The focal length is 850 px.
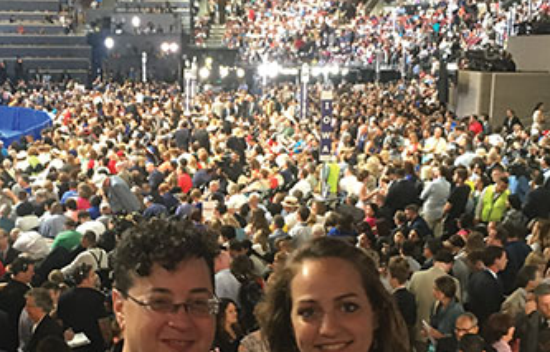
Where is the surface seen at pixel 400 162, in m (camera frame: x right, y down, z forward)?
(1.74, -0.18, 12.17)

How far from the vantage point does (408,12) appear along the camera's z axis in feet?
122

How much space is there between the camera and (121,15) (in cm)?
3807

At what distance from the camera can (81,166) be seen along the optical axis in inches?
533

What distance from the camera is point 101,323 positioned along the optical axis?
6.12m

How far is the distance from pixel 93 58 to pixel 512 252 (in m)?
31.3

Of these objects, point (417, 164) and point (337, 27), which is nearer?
point (417, 164)

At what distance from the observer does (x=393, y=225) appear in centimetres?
936

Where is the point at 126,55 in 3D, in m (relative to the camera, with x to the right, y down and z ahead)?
(-6.52, -5.28, 36.73)

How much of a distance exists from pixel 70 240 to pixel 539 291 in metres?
4.10

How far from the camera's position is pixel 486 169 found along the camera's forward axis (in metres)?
12.0

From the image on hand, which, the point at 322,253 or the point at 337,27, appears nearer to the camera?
the point at 322,253

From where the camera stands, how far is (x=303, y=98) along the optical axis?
53.0ft

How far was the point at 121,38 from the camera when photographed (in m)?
36.7

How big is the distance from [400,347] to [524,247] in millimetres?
6499

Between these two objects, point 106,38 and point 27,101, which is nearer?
point 27,101

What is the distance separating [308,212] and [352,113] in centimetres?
1055

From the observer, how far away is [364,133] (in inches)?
659

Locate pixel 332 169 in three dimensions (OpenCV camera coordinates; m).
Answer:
(0.84, -0.10, 12.82)

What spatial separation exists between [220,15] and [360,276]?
134ft

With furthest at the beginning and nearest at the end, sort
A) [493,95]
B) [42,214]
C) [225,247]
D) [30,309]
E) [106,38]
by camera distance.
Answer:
1. [106,38]
2. [493,95]
3. [42,214]
4. [225,247]
5. [30,309]

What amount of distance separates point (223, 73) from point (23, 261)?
91.5 feet

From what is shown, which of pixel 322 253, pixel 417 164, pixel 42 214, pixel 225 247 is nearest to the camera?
pixel 322 253
